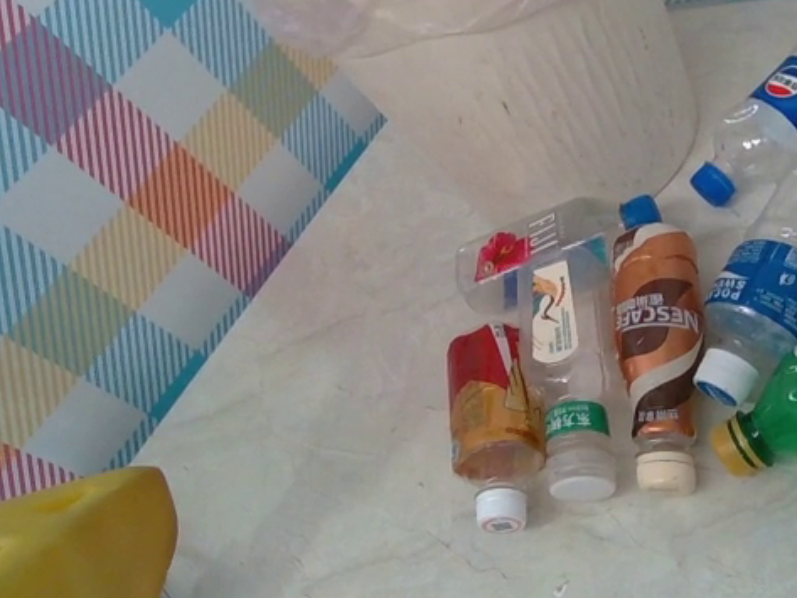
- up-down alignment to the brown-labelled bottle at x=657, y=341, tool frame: 148 mm down.
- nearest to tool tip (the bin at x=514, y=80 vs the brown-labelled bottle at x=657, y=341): The brown-labelled bottle.
